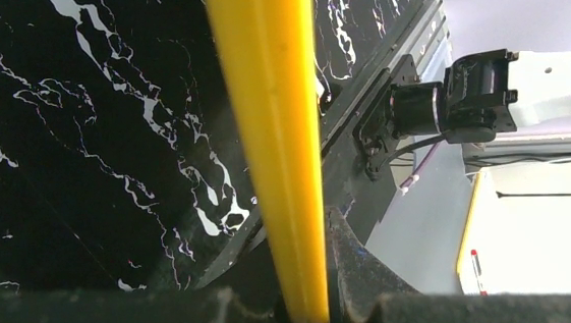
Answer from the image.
The camera depth at the spot at pixel (336, 173) is 17 inches.
The camera depth at the spot at pixel (361, 259) is 4 inches.
The camera depth at the spot at pixel (38, 200) is 8 inches.
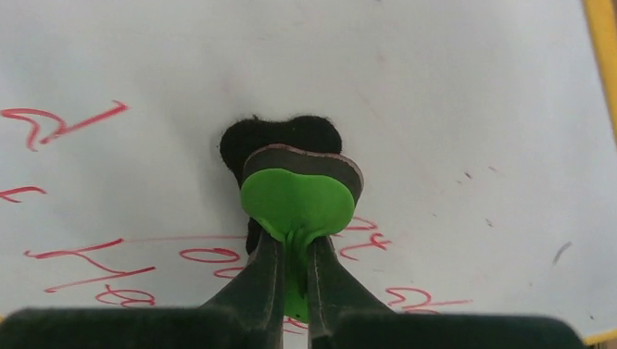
The camera depth at the spot at pixel (314, 283) is 4 inches.
The camera depth at the spot at pixel (162, 282) is 7 inches.
The camera depth at the spot at pixel (289, 125) is 5 inches.
